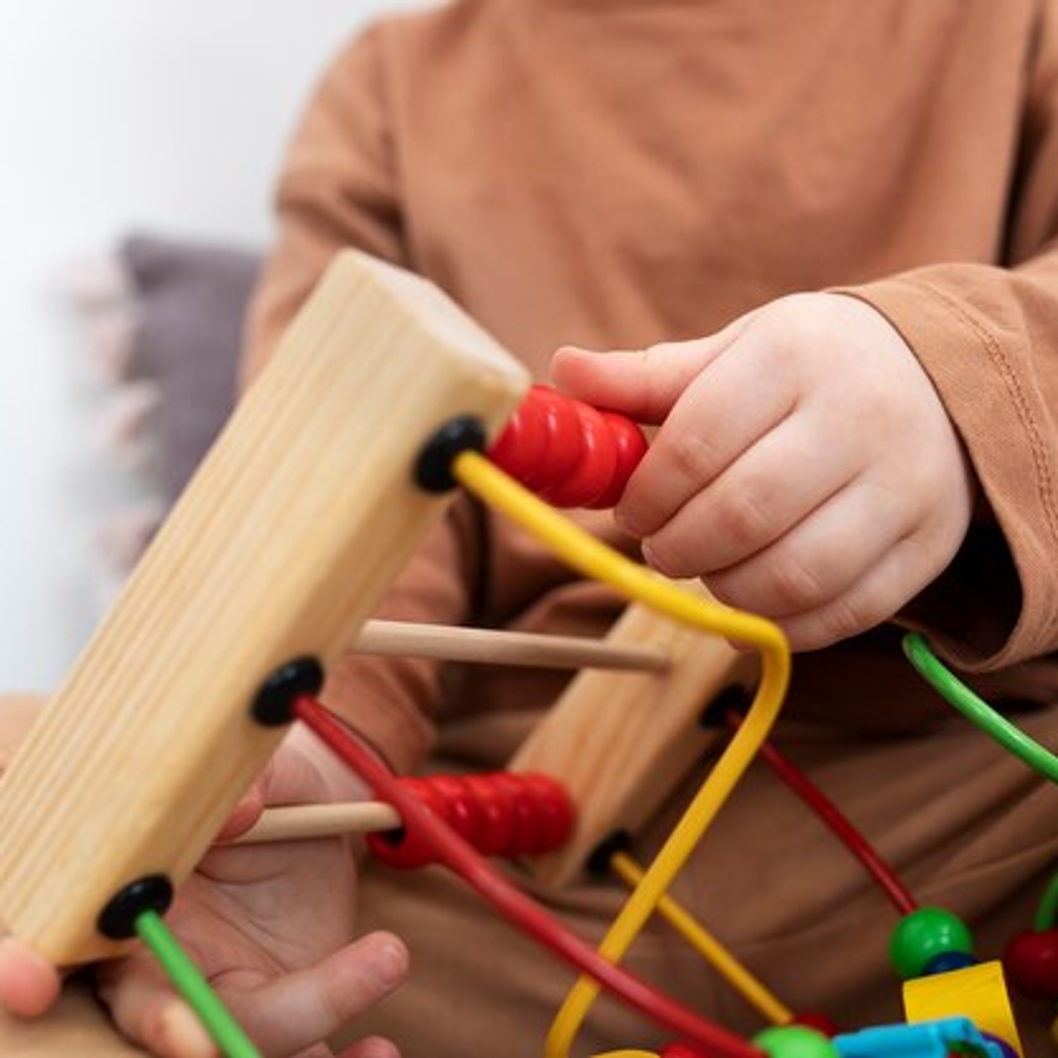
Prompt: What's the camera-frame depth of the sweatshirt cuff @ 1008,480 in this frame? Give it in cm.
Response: I'd say 53.6 centimetres.

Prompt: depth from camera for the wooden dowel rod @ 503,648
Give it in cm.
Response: 53.2 centimetres from the camera.

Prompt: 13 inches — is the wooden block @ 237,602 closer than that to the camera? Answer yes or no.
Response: no

